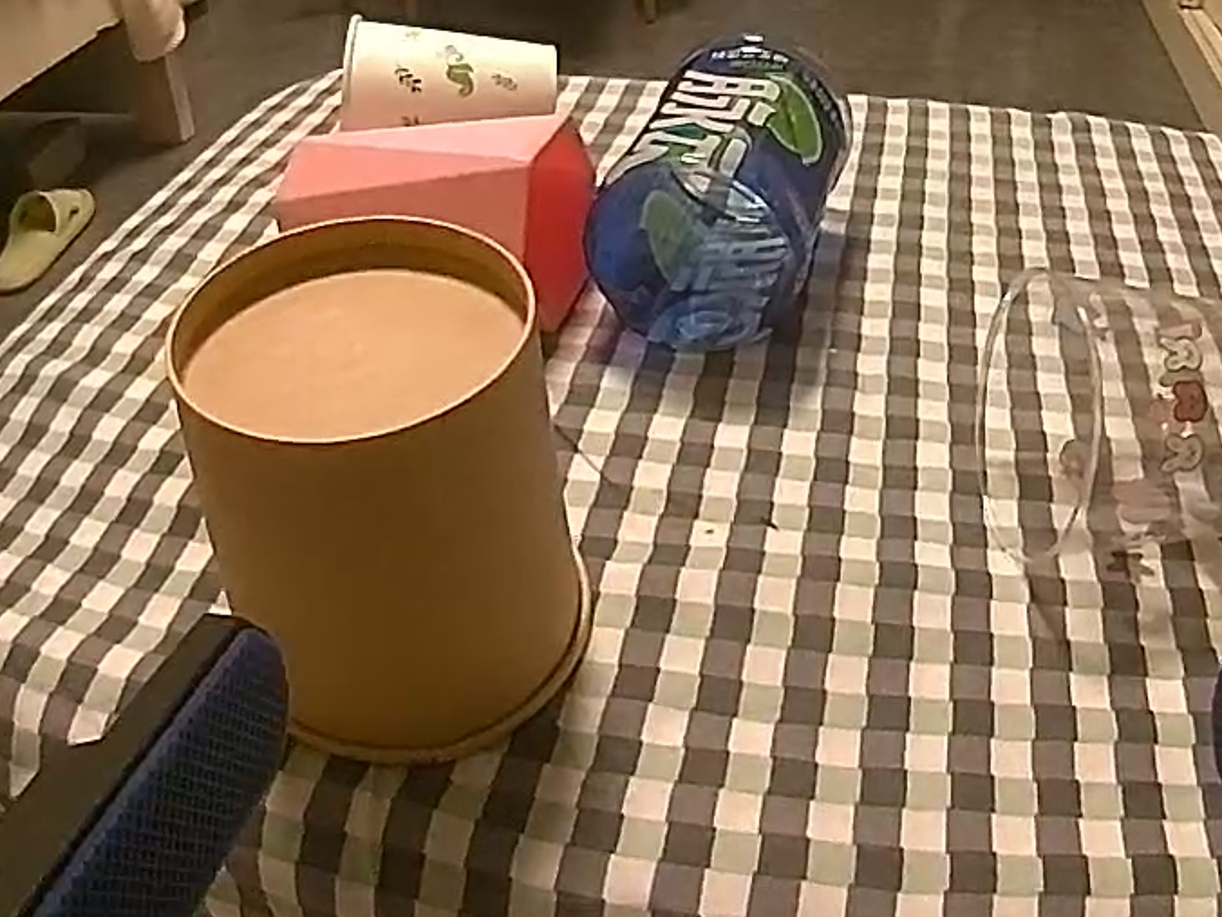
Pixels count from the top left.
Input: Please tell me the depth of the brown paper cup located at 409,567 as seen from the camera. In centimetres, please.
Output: Close to 19.4 centimetres.
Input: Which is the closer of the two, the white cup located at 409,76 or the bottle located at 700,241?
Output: The bottle is closest.
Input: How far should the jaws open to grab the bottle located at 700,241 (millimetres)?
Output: Looks like 64 millimetres.
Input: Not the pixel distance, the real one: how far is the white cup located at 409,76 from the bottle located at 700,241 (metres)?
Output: roughly 0.152 metres
